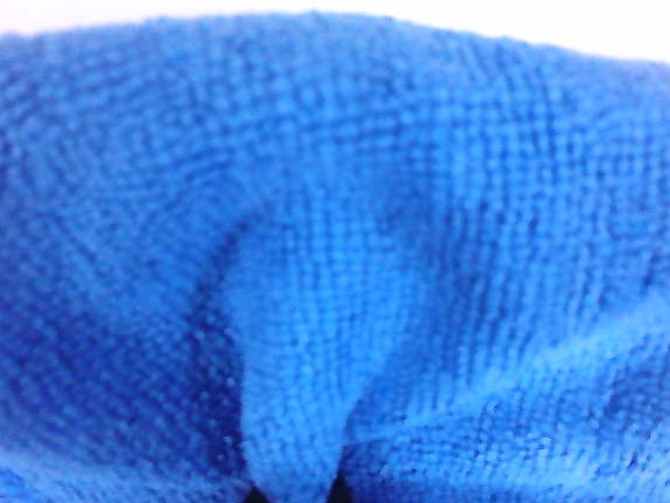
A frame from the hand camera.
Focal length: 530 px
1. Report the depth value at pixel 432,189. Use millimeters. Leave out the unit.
73
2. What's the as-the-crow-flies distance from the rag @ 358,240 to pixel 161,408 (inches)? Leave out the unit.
1.7
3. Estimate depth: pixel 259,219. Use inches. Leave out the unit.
2.9
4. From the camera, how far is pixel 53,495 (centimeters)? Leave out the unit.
9.8
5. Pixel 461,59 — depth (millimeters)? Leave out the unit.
70
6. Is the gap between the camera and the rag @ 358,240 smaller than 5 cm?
no
